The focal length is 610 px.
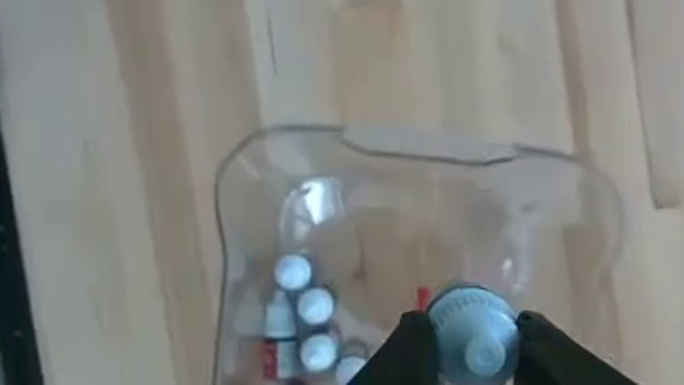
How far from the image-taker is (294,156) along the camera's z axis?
35.6 cm

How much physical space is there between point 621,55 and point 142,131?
0.920 feet

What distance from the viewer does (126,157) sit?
1.183 ft

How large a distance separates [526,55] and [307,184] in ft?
0.486

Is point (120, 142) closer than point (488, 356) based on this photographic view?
No

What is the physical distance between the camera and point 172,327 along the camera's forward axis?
35.4 centimetres

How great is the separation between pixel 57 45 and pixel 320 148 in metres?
0.154

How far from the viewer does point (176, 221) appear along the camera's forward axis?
0.357 m

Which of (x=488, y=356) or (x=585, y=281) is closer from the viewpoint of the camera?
(x=488, y=356)

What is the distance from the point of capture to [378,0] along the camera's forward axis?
360 mm

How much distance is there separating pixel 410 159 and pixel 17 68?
22.1cm

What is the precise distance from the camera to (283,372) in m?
0.328

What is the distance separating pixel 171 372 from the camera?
35.2 cm

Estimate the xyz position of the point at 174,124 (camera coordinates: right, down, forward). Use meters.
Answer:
(-0.092, -0.037, 0.360)

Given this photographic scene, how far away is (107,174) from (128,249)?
0.141 ft

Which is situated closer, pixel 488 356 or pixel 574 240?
pixel 488 356

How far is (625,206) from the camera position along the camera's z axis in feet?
1.133

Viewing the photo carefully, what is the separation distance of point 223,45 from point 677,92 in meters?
0.268

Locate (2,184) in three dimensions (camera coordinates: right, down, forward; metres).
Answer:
(-0.184, -0.003, 0.363)

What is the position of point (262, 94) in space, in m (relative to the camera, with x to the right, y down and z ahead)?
(-0.043, -0.055, 0.359)

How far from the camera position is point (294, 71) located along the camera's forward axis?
35.9 cm
